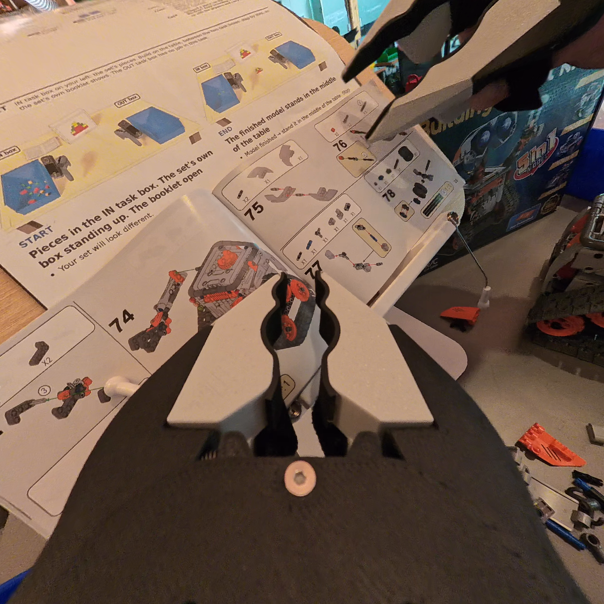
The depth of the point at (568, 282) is 270 mm.
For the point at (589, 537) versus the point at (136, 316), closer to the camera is the point at (136, 316).
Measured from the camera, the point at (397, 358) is 80 mm away.
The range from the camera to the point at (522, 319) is 312 mm.
